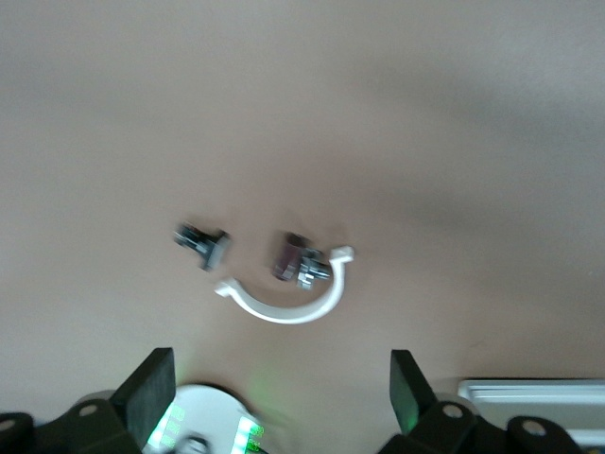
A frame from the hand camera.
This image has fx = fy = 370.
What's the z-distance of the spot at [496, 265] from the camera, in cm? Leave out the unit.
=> 49.0
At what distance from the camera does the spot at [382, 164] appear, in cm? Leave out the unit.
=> 43.0
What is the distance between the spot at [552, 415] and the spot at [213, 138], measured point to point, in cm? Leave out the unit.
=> 68.0
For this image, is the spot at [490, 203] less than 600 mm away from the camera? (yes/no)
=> yes
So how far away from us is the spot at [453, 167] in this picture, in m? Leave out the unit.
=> 0.427
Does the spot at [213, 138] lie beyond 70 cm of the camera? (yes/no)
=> no
